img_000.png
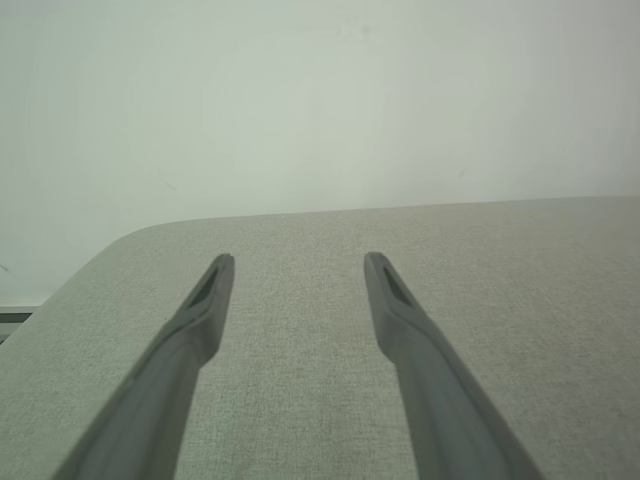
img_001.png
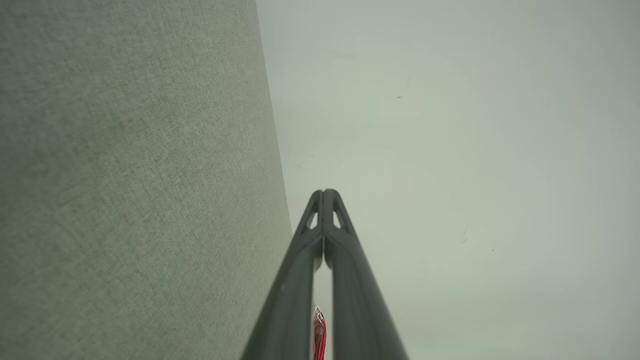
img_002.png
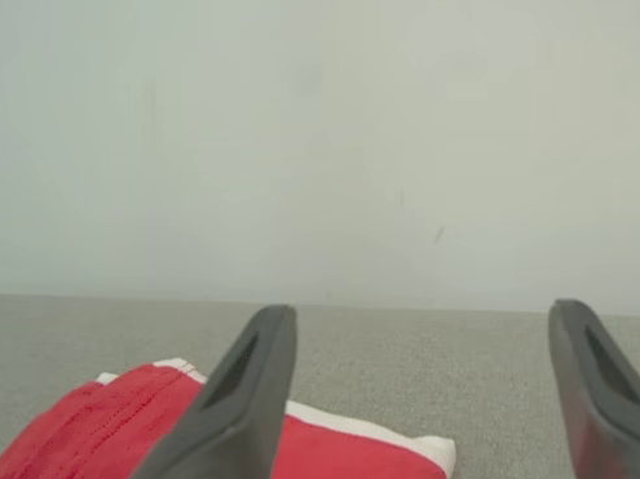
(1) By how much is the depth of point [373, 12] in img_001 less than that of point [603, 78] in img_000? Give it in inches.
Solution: 8.0 inches
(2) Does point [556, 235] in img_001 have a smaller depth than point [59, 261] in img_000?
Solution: yes
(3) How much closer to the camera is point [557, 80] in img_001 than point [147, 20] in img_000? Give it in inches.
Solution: 6.6 inches
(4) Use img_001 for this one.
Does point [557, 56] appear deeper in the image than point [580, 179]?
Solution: no
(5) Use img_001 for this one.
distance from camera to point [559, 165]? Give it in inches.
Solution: 16.9 inches
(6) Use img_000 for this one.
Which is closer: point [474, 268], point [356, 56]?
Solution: point [474, 268]
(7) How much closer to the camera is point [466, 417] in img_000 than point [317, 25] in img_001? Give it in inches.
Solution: 13.7 inches
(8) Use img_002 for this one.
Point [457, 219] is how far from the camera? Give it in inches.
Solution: 23.5 inches
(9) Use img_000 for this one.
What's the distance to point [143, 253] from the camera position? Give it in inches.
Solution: 16.8 inches
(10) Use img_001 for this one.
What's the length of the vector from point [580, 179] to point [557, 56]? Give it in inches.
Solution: 9.3 inches
